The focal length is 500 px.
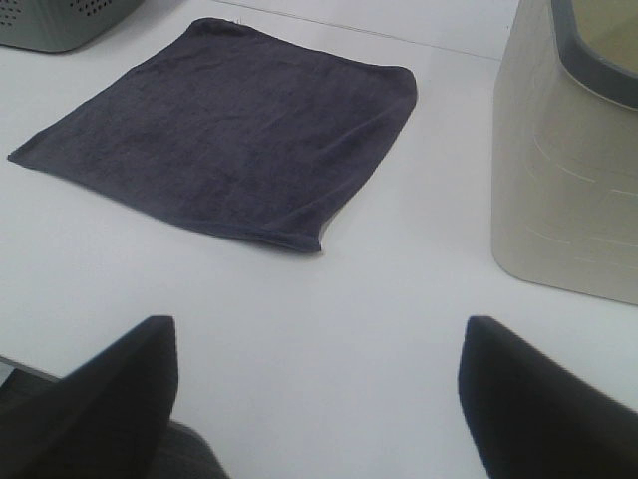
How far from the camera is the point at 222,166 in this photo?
19.71 inches

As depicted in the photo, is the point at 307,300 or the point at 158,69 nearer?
the point at 307,300

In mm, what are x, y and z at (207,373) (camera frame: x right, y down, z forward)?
(-81, 110, 363)

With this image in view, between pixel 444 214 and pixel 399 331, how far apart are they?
13.6cm

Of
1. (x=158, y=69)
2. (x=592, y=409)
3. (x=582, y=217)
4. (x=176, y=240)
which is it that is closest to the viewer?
(x=592, y=409)

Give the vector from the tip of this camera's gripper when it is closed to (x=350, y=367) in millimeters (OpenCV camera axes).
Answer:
(23, 77, 251)

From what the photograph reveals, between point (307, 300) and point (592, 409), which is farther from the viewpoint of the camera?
point (307, 300)

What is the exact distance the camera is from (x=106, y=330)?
0.381m

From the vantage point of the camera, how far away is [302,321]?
0.393m

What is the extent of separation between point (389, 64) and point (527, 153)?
302 mm

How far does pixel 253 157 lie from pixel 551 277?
11.75 inches

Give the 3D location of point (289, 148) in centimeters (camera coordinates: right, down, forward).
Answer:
(-3.1, -7.8, 52.3)

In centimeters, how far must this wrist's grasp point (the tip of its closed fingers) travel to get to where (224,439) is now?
25.0

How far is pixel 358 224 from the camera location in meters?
0.460

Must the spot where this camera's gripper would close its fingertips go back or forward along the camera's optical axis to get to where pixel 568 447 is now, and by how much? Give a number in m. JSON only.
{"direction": "back", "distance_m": 0.044}

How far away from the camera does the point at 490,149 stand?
53.6 cm

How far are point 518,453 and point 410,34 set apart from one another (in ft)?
2.175

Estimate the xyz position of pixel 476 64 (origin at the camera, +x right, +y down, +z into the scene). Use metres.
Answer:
(0.199, -0.201, 0.639)

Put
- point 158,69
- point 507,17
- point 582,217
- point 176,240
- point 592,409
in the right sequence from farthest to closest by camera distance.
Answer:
point 507,17 > point 158,69 > point 176,240 > point 582,217 > point 592,409

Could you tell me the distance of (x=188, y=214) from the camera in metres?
0.459

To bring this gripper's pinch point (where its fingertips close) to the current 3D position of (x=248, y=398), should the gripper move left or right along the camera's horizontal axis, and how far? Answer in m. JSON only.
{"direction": "left", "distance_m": 0.050}

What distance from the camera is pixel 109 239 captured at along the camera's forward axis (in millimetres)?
436

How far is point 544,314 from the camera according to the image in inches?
16.06

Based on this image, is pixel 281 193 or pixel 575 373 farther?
pixel 281 193

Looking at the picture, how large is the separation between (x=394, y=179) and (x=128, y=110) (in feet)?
0.983

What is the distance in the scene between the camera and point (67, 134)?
0.520 meters

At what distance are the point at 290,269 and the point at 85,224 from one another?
189mm
